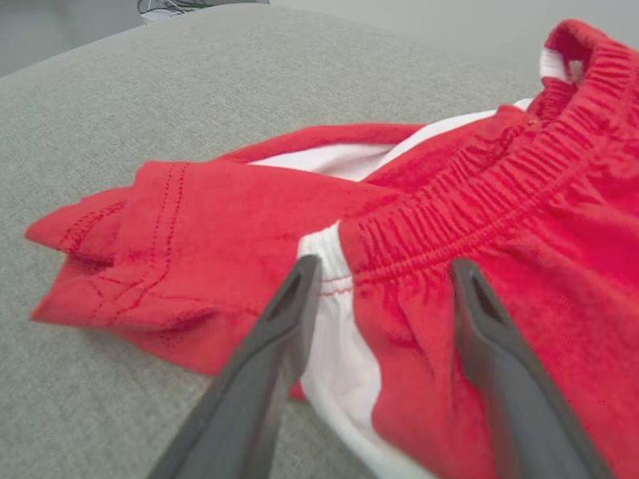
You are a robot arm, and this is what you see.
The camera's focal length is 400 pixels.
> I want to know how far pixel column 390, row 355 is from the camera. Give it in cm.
about 10.5 centimeters
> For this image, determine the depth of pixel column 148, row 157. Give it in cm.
about 22.3 centimeters
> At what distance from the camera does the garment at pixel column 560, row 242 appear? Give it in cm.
about 10.6 centimeters
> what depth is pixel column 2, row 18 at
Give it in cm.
about 196.6 centimeters
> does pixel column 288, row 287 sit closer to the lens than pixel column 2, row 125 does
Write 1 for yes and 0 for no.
1
